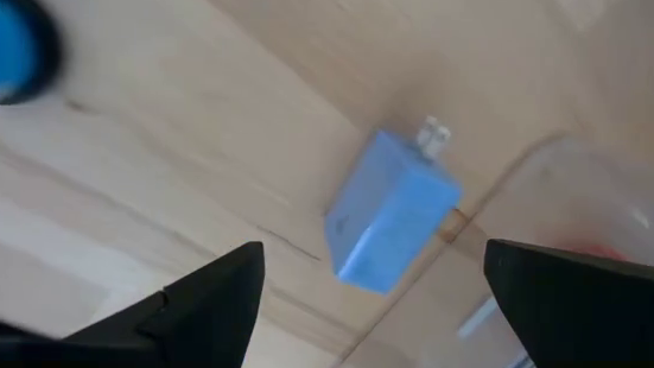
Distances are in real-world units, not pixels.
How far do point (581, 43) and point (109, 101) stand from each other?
0.674 feet

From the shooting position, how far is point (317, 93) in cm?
16.6

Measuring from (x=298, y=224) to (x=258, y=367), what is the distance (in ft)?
0.35

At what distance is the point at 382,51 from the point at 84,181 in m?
0.14

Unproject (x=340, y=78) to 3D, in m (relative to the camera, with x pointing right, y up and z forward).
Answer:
(0.006, 0.044, 0.165)

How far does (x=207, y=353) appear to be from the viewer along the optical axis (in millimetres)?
73

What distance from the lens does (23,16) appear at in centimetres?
13.4

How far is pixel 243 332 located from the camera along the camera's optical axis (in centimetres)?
9.1

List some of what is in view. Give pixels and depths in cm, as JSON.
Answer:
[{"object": "blue charger", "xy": [389, 223], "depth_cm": 14.7}]

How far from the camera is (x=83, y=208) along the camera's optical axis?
6.92 inches

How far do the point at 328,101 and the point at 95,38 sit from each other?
0.09 metres

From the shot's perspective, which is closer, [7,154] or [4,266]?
[7,154]

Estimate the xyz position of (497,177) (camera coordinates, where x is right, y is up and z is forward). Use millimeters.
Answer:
(90, 3, 198)

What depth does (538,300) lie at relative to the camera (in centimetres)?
8.0

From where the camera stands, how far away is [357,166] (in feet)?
0.60

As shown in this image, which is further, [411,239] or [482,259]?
[482,259]

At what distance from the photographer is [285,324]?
0.22 meters

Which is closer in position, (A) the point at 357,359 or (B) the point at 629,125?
(B) the point at 629,125
